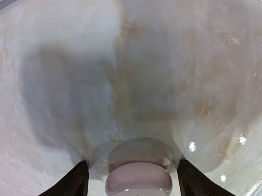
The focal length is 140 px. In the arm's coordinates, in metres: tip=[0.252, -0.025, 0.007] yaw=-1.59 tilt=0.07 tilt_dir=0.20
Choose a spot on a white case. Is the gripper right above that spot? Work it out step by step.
White case: at (139, 181)
Where the gripper would land: (133, 169)
Offset right in the picture ≈ 0.004 m
Offset up in the picture ≈ 0.011 m (measured in the arm's xy plane; from this camera angle, the point appears below the landing spot)
Picture right, in the arm's axes = (cos(yaw), sin(yaw)) = (cos(-1.59), sin(-1.59)) = (-0.019, -1.000)
Picture up, in the arm's axes = (-sin(yaw), cos(yaw)) = (1.000, -0.019)
Move = offset right × picture right + offset up × picture up = 0.004 × (-0.019, -1.000) + 0.011 × (1.000, -0.019) = (0.011, -0.004) m
New position = tip + move = (0.252, -0.025) + (0.011, -0.004) = (0.263, -0.029) m
Length of the move = √(0.011² + (-0.004)²) = 0.012 m
Lined up (within 0.02 m)? 0.012 < 0.02, so yes
